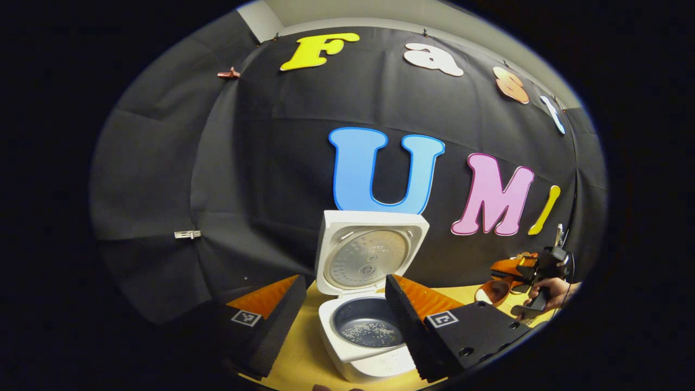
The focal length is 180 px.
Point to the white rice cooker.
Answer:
[356,356]

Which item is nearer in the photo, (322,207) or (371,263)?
(371,263)

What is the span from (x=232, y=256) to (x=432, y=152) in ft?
2.632

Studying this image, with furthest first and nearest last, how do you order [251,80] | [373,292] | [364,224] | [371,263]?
[251,80], [373,292], [371,263], [364,224]

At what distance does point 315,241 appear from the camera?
575mm

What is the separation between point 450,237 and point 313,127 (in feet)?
1.896

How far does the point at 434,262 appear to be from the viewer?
522mm

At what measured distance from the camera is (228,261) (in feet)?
1.734

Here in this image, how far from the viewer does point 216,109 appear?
0.443 meters

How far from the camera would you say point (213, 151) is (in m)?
0.471

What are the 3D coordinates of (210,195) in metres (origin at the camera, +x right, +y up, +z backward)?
(-0.489, 0.015, -0.487)

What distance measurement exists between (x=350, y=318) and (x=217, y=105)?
0.932m

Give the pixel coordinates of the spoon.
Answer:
(491,290)

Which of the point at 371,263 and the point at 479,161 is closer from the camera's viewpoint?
the point at 371,263

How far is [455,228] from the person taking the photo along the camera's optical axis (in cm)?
47.0

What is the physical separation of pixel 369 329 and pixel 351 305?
0.105m

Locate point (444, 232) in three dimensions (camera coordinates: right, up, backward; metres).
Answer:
(0.311, -0.118, -0.482)

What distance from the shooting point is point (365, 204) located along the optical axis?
1.593 ft

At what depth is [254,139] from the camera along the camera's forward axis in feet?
1.605
